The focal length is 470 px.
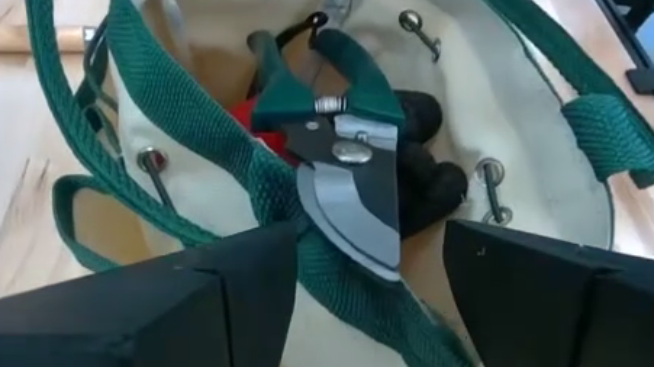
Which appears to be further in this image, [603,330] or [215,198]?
[215,198]

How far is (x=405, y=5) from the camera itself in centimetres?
19.9

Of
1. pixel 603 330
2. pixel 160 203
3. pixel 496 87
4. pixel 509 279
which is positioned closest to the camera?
pixel 603 330

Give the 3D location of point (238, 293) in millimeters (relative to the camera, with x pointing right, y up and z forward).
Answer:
(-12, -15, 66)

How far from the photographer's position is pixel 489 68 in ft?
0.556

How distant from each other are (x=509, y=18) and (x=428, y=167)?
0.204 feet

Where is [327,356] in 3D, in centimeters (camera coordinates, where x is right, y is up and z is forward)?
(0.0, -4.2, 11.6)

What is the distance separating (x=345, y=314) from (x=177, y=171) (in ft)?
0.230

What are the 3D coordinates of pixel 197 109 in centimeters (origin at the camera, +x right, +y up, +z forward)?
(-3.8, 2.2, 13.8)

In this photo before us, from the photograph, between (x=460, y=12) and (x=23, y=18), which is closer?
(x=460, y=12)

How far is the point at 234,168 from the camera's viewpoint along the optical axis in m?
0.139

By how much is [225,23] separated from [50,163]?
13.5 cm

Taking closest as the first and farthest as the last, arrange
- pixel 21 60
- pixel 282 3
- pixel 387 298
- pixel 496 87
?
pixel 387 298 → pixel 496 87 → pixel 282 3 → pixel 21 60

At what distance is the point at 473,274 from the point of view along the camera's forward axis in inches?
3.42

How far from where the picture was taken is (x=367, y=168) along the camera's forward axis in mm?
131

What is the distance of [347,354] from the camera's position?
0.375ft

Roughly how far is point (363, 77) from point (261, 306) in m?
0.122

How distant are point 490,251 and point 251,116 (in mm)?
95

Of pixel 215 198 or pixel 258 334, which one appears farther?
pixel 215 198

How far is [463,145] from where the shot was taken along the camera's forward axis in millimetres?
175

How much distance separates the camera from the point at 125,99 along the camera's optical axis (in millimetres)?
146

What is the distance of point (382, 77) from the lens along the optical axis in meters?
0.176

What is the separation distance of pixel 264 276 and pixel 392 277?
4.0 cm
